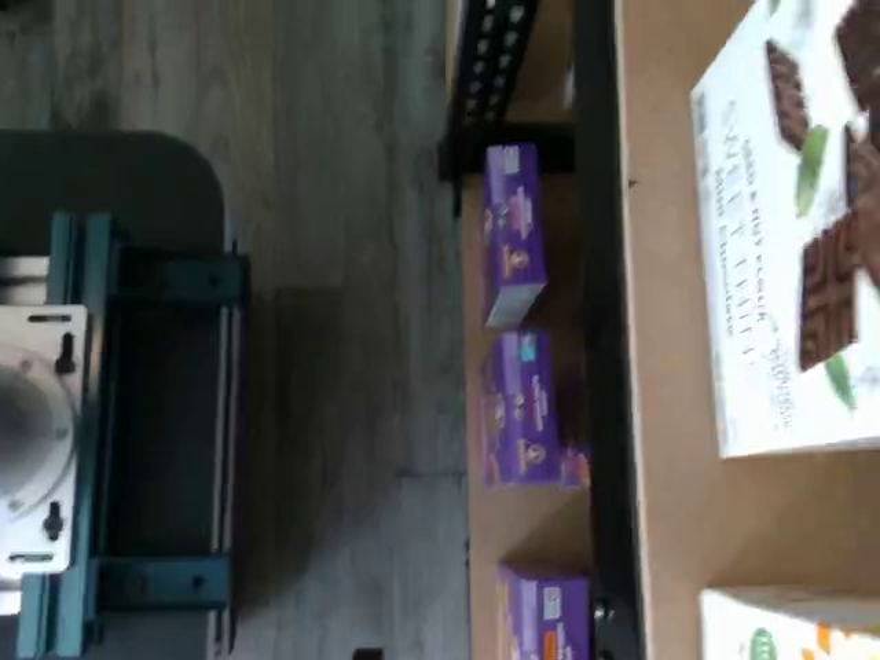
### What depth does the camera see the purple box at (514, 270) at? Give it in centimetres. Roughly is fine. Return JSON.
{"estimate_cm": 79}

